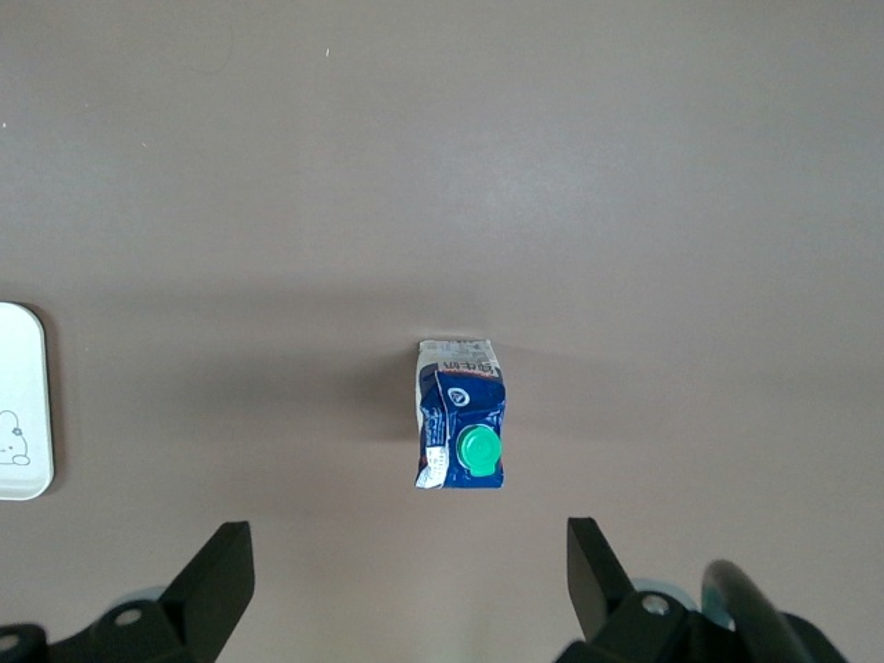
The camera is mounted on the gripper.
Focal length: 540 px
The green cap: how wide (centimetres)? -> 3.2 cm
